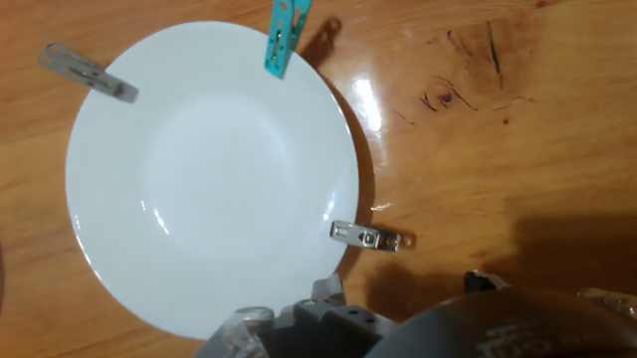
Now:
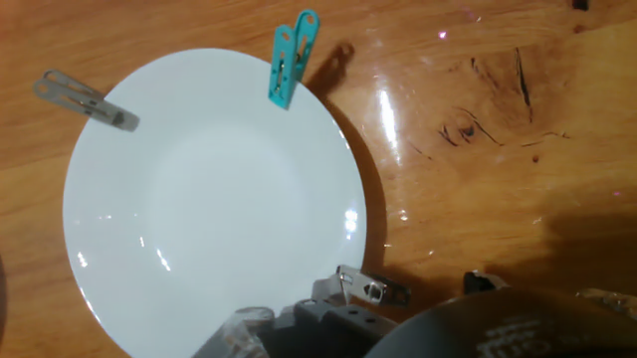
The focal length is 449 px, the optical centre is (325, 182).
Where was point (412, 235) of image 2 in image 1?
[398, 193]
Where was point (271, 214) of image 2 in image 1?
[266, 179]
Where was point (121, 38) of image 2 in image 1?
[117, 16]
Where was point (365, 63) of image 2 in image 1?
[352, 36]
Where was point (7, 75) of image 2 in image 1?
[1, 53]
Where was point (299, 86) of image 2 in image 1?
[294, 55]
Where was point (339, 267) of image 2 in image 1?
[333, 221]
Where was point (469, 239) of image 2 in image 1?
[448, 195]
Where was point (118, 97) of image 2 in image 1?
[118, 70]
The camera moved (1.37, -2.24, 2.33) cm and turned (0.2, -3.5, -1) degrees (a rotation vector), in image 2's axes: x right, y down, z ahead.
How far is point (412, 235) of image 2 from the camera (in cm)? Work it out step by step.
In image 1: (398, 193)
Lens distortion: small
Corrected for the turn = (398, 193) rotated by (-0.2, 3.5, 1) degrees = (426, 196)
Parallax in y = 196 - 235 = -39 px
Pixels from centre = 196 - 182 = 14 px
Depth = (focal length * move down - pixels from centre * move ahead) / parallax = (449 * (-2.24) - 14 * 2.33) / (-39) = (-1005.76 - 32.62) / (-39) = -1038.38 / (-39) = 26.6 cm
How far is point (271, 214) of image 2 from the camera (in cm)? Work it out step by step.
In image 1: (266, 179)
Lens distortion: small
Corrected for the turn = (266, 179) rotated by (-0.2, 3.5, 1) degrees = (294, 180)
Parallax in y = 180 - 214 = -34 px
Pixels from centre = 180 - 182 = -2 px
Depth = (focal length * move down - pixels from centre * move ahead) / parallax = (449 * (-2.24) - (-2) * 2.33) / (-34) = (-1005.76 - (-4.66)) / (-34) = -1001.1 / (-34) = 29.4 cm
